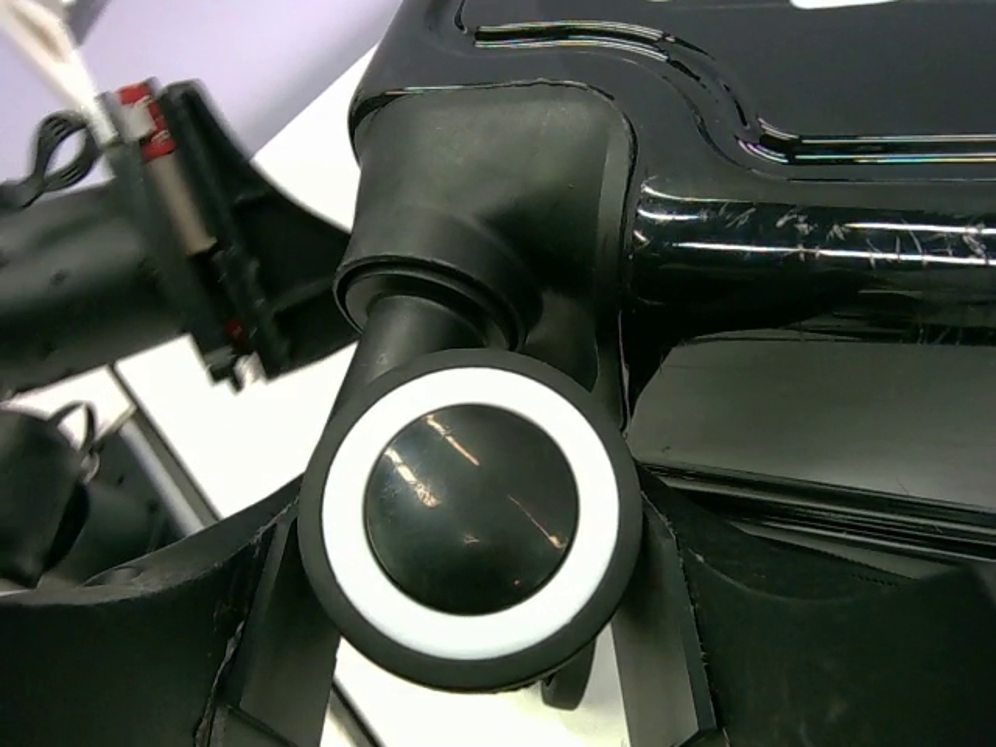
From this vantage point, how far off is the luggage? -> Around 4.5 inches
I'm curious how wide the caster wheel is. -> Around 2.3 inches
